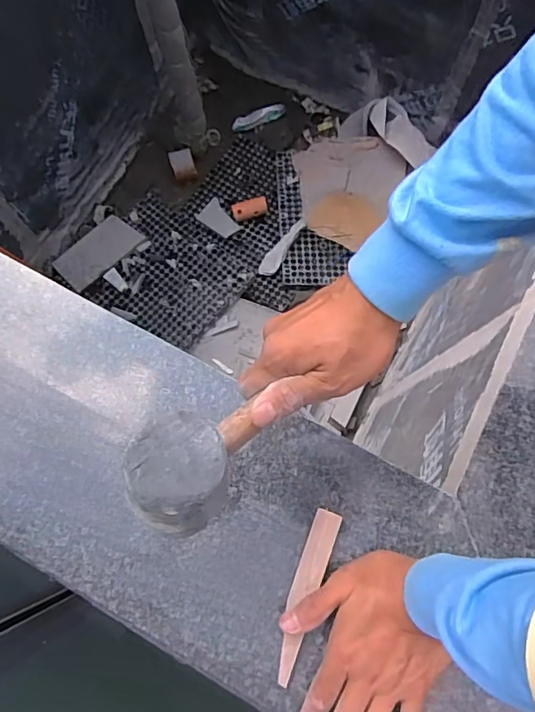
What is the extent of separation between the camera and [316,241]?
169.2 centimetres

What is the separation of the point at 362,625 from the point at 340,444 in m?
0.143

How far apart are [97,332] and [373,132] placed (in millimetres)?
1496

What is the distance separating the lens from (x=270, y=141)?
181.4 cm

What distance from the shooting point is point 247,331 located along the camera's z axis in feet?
5.219

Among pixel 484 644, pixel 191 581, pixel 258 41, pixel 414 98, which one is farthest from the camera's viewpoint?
pixel 258 41

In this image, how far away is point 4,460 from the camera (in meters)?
0.462

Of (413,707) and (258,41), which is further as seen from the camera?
(258,41)

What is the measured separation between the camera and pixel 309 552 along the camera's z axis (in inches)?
16.59

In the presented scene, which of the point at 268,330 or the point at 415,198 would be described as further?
the point at 268,330

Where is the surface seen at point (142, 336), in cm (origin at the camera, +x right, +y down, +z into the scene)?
(-11.9, -1.8, 48.7)

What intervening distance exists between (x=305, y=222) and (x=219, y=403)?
1.342 m

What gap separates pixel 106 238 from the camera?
1.719 m

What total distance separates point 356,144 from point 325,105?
237mm

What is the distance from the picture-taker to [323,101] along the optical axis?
5.991 feet

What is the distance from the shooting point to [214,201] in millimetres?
1761

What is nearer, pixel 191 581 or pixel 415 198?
pixel 415 198

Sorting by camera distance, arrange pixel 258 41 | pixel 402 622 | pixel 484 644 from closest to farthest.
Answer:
pixel 484 644 < pixel 402 622 < pixel 258 41

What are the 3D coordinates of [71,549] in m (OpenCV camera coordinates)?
(-0.168, 0.165, 0.440)

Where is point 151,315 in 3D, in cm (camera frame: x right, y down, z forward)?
(-36.5, -12.7, 162.2)

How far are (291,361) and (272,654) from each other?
255mm

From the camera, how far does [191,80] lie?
1.477 meters

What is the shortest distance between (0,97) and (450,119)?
125.6cm
